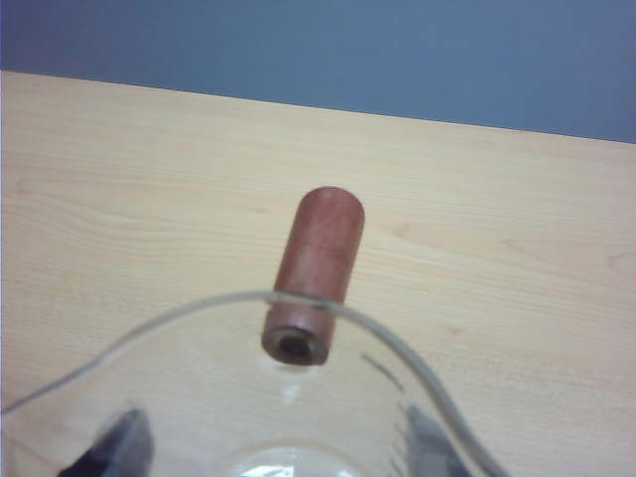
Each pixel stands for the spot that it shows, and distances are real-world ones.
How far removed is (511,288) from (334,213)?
178mm

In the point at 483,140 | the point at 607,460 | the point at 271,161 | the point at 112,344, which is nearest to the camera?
the point at 607,460

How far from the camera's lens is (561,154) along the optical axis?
0.40m

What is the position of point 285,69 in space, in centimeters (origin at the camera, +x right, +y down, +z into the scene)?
(-3.6, -16.1, 43.3)

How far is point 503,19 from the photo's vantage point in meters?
0.38

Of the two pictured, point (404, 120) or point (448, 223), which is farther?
point (404, 120)

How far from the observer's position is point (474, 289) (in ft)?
0.81

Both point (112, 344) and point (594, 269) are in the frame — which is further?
point (594, 269)

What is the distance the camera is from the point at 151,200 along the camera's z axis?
0.30 metres

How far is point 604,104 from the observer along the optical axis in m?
0.41

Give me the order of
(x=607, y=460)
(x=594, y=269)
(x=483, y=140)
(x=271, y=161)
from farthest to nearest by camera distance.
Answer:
(x=483, y=140) > (x=271, y=161) > (x=594, y=269) > (x=607, y=460)

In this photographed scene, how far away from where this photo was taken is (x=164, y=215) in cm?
28.6

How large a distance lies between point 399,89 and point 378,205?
0.17m

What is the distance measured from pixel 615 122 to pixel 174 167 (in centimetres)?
38.9

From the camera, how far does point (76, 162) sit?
0.33 metres

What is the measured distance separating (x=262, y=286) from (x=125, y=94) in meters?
0.31

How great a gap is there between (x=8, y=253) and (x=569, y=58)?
0.44 meters

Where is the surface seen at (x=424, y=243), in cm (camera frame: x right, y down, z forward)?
(6.2, 0.4, 27.8)

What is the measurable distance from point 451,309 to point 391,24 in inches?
10.77

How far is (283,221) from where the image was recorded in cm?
28.8

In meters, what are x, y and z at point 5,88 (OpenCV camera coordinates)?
(-0.311, -0.145, 0.441)

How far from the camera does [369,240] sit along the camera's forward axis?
27.7cm
